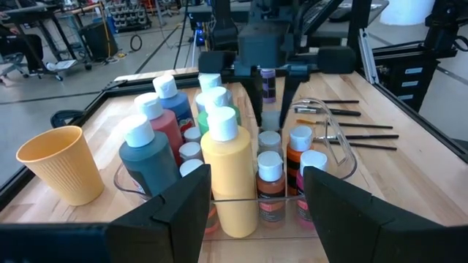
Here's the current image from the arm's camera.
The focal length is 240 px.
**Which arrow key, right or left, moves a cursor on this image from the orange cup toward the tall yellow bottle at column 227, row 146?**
Right.

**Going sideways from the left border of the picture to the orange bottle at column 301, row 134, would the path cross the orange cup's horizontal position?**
Yes.

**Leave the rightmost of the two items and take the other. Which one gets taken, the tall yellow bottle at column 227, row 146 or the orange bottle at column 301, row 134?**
The tall yellow bottle.

